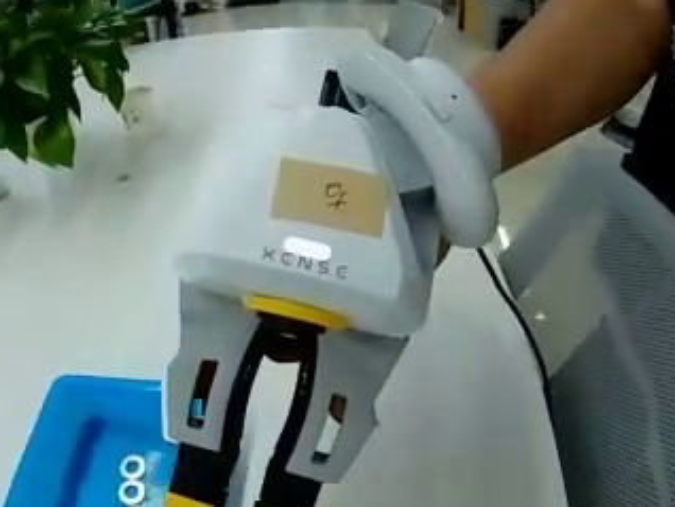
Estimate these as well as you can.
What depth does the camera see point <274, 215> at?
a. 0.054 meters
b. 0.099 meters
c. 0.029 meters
b.
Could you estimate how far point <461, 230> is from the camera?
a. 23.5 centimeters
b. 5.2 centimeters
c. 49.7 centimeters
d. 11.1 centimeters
d.
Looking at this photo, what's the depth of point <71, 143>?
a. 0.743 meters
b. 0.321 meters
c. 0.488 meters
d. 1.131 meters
c.
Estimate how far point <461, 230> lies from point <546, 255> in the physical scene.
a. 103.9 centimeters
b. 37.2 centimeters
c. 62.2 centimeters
b.
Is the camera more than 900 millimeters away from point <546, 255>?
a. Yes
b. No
b.
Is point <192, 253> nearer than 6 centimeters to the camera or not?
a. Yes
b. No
b.
